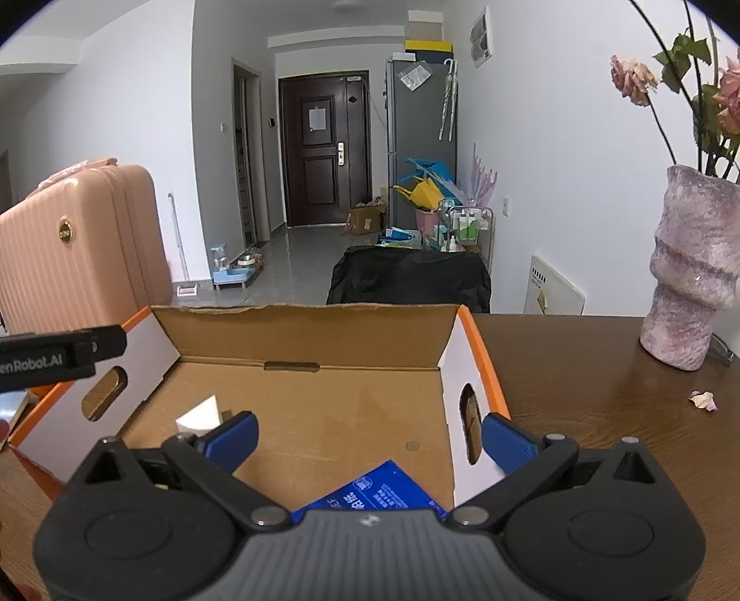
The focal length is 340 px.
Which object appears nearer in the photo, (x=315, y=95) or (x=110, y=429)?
(x=110, y=429)

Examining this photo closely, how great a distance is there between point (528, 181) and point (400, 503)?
1437 millimetres

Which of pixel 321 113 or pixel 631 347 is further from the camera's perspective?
pixel 321 113

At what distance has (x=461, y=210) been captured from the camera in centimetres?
169.6

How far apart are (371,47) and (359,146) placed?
4.659 ft

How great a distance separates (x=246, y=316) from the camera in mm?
319

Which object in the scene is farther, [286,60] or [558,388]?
[286,60]

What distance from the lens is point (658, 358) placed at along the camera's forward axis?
322 mm

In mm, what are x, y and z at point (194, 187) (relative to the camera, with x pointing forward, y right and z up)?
(2195, -1348, 1117)

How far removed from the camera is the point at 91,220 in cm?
25.7

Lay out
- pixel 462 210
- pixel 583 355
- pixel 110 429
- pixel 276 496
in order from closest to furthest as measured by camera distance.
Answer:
1. pixel 276 496
2. pixel 110 429
3. pixel 583 355
4. pixel 462 210

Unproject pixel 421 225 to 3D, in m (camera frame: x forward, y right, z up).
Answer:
(2.501, 0.375, 0.825)

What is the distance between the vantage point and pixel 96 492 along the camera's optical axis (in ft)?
0.161

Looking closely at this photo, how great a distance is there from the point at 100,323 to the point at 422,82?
9.223ft

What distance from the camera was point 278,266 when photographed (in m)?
3.104

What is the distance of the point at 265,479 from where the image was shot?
8.80 inches

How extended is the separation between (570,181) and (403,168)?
1863 millimetres

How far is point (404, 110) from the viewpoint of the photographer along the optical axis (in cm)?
230.2

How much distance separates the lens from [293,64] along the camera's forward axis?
3.351 metres

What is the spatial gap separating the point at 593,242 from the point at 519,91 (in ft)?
2.816

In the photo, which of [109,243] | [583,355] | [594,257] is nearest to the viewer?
[109,243]

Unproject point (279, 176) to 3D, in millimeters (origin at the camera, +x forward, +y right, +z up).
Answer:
(4055, -1200, 2058)

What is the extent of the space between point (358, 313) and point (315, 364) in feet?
0.240
